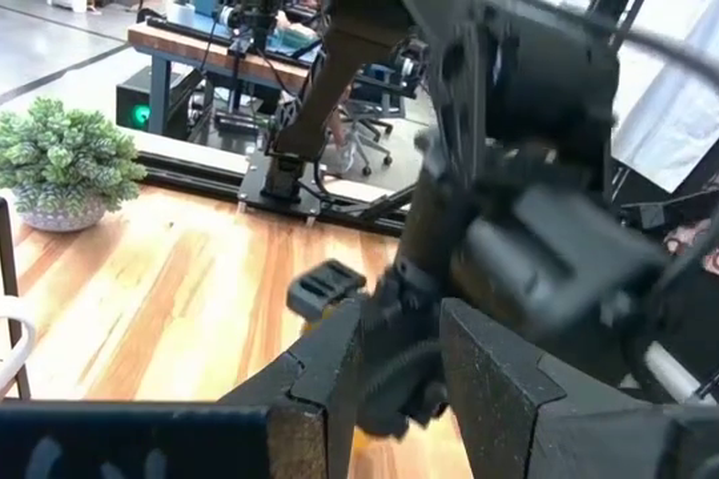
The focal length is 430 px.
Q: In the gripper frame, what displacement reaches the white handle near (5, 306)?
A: left by 20.7 cm, then down by 5.6 cm, then forward by 10.9 cm
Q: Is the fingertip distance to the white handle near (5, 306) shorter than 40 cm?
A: yes
